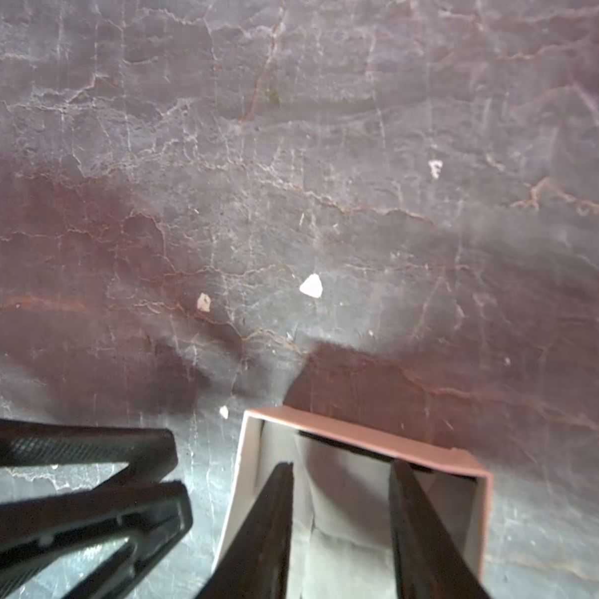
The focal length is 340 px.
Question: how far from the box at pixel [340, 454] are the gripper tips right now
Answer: 1.1 centimeters

